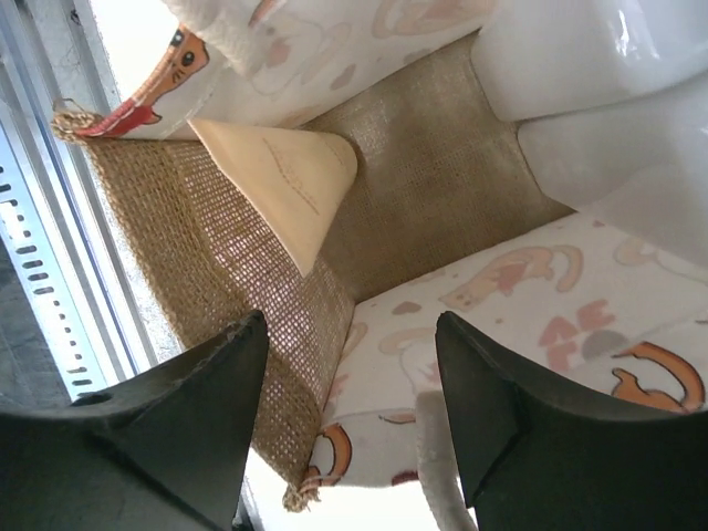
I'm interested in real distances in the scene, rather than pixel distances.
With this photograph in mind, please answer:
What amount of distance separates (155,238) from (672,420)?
0.385 feet

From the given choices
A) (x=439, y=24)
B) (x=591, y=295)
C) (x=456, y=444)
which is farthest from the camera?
(x=439, y=24)

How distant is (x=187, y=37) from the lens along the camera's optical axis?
104 millimetres

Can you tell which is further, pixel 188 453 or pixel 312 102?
pixel 312 102

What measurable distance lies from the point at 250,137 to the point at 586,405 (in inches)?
4.48

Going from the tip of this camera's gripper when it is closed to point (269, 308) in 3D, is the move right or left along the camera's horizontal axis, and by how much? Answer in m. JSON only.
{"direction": "left", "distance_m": 0.029}

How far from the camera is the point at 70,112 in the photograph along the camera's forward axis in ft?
0.359

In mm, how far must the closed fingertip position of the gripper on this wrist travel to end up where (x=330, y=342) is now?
45

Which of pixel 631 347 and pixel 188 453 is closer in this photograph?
pixel 188 453

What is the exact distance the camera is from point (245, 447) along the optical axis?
11.8cm

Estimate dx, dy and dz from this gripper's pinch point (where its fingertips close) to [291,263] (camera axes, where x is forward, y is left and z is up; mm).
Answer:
(28, 25, 20)

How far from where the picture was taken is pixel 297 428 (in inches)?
5.79

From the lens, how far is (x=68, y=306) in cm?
31.6

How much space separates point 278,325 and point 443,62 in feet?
0.557

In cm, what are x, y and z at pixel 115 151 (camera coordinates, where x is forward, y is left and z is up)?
(11.3, 6.4, 3.1)

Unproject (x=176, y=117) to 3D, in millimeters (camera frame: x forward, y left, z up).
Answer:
(126, 53, 44)

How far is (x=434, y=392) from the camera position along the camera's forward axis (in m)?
0.155

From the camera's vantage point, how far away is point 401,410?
0.152 m

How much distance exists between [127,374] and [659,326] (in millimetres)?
337

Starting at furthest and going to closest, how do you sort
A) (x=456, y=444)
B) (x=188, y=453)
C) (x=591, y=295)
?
1. (x=591, y=295)
2. (x=456, y=444)
3. (x=188, y=453)

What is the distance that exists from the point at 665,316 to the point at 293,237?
0.385ft

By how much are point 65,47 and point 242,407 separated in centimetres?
27.1

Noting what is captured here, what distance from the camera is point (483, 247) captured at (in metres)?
0.255

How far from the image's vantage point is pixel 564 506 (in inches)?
2.52

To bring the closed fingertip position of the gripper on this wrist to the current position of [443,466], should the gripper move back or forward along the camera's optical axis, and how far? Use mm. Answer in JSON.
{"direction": "back", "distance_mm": 21}

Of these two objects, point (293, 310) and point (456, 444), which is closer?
point (456, 444)

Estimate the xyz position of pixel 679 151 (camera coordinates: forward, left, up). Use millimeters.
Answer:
(89, -67, 24)
